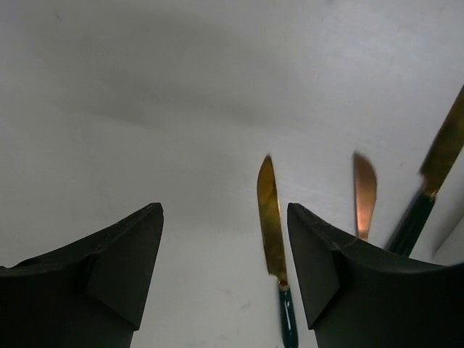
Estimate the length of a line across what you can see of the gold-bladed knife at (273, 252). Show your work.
Real size: about 1.6 cm
Edge pixels: (264, 254), (284, 251)
Size in the image = sqrt((284 - 264)^2 + (254 - 251)^2) = 20 px
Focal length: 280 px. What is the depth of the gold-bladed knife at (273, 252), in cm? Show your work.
Distance = focal length * real size / size in the image = 280 * 1.6 / 20 = 22.4 cm
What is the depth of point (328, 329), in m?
0.084
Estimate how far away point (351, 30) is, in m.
0.160
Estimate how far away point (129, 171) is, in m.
0.203
